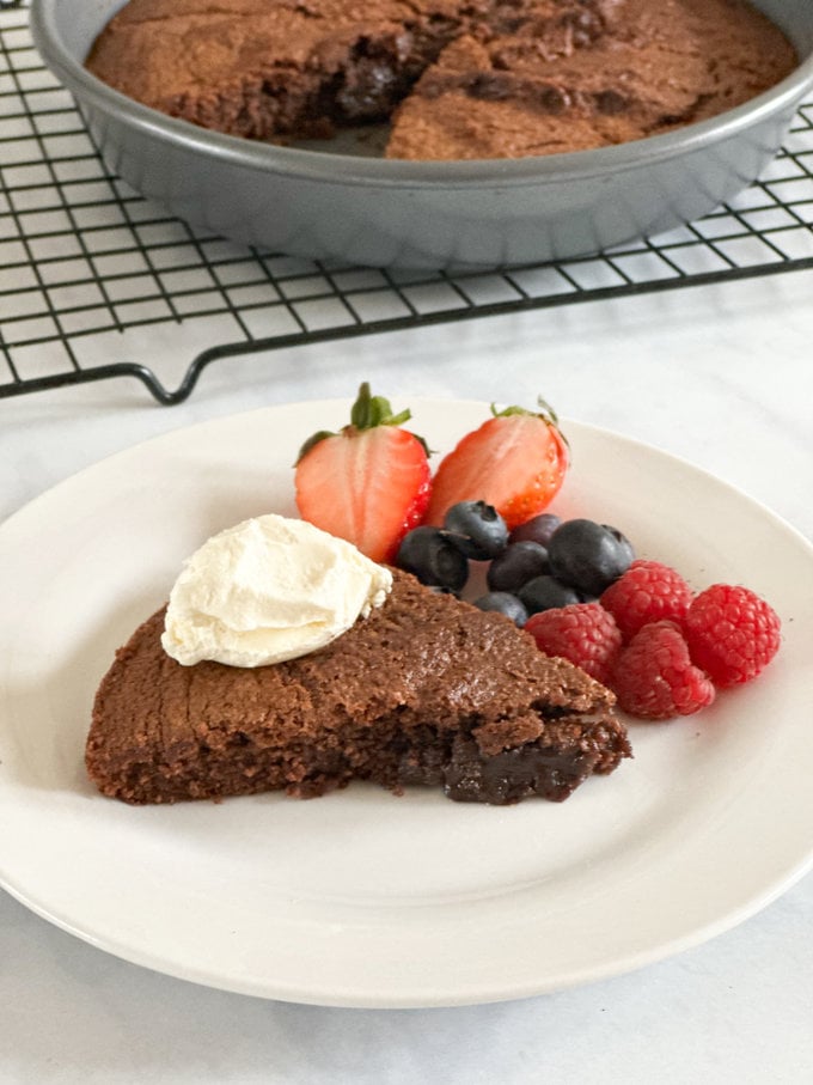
Looking at this photo, what's the depth of the strawberry at (366, 479) (m)?
=> 0.440 metres.
Judging from the image, how far is the blueberry at (588, 555) from the point at (469, 133) (m)?
=> 0.170 metres.
What depth does the camera see the blueberry at (588, 555) at (m)?
=> 0.424 metres.
Can you see whether the raspberry at (659, 675) or the point at (211, 400) is farther from the camera?
=> The point at (211, 400).
From this vantage point, how far off is the dollop of whipped cream at (269, 593) (m)?
=> 0.395 metres.
depth from camera for the point at (695, 547)
(in m)
=> 0.442 metres.
At what distance from the camera does the chocolate cake at (359, 715) appear (m)?
=> 0.393 metres.
